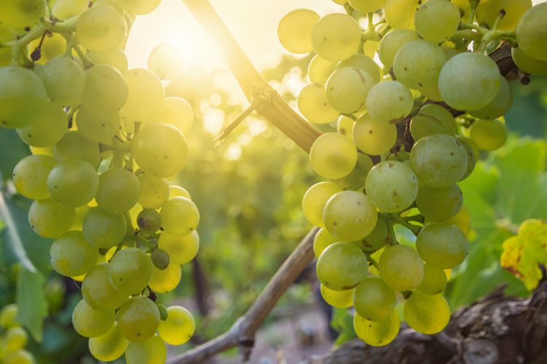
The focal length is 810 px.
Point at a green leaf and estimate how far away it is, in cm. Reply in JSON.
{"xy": [31, 301], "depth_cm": 44.3}
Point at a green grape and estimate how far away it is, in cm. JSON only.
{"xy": [469, 81], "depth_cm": 21.4}
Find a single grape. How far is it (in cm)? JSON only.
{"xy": [438, 160], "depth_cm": 22.5}
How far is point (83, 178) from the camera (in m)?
0.228
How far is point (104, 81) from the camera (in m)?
0.218
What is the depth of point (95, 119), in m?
0.229
